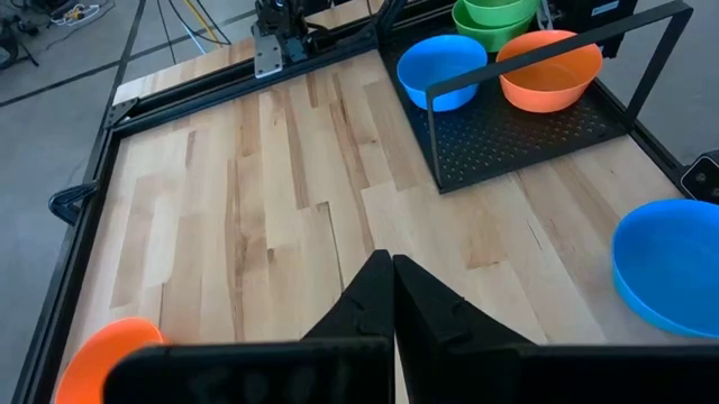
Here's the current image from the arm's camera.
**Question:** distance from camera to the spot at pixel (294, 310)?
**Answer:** 40.2 cm

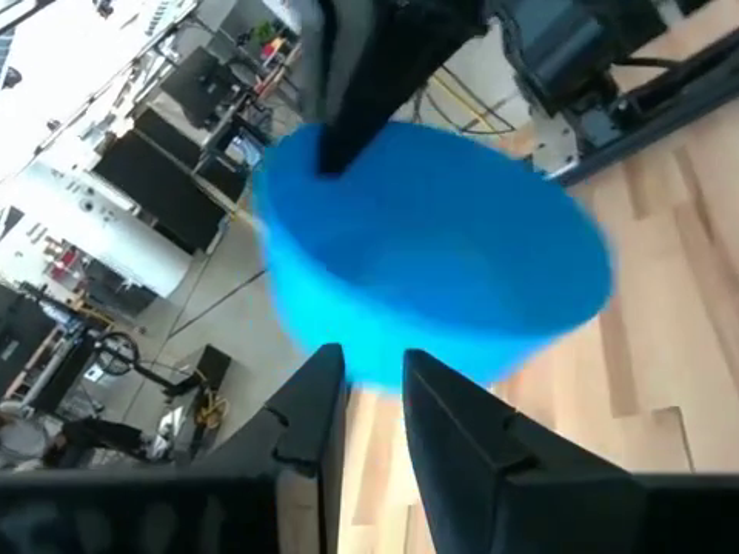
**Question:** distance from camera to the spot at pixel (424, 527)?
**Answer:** 43.1 cm

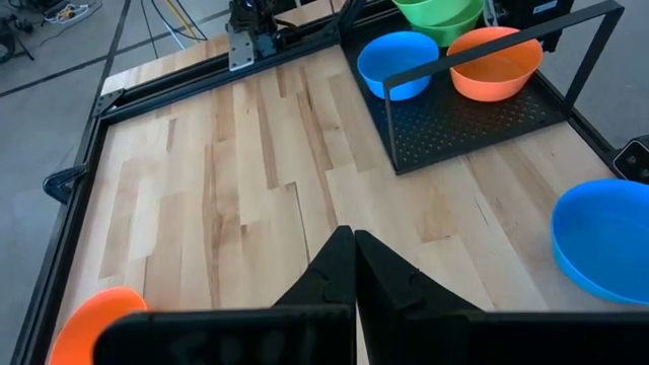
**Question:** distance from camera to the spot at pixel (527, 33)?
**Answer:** 30.4 cm

